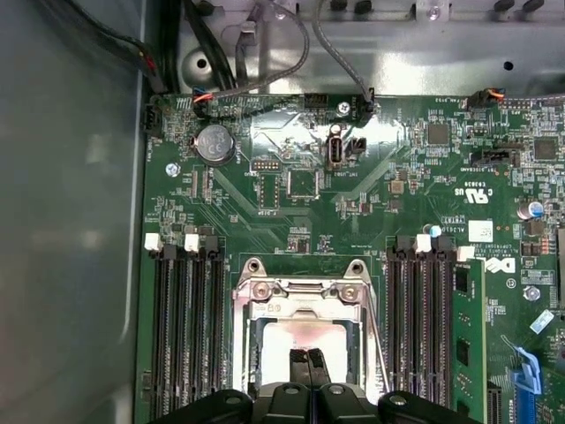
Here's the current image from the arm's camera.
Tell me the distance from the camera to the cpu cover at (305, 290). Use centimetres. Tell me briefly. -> Approximately 18.2 centimeters.
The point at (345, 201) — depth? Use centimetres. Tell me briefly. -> Around 19.0 centimeters.
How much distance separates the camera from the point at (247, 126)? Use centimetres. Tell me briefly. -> Its depth is about 19.5 centimeters.
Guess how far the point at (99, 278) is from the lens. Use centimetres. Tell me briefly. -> Roughly 15.7 centimeters from the viewpoint.
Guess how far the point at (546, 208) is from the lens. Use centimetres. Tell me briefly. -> Estimated at 18.6 centimeters.
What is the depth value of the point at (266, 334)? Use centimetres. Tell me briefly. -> I'd say 17.8 centimeters.
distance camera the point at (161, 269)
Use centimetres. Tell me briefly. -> Roughly 18.5 centimeters from the viewpoint.
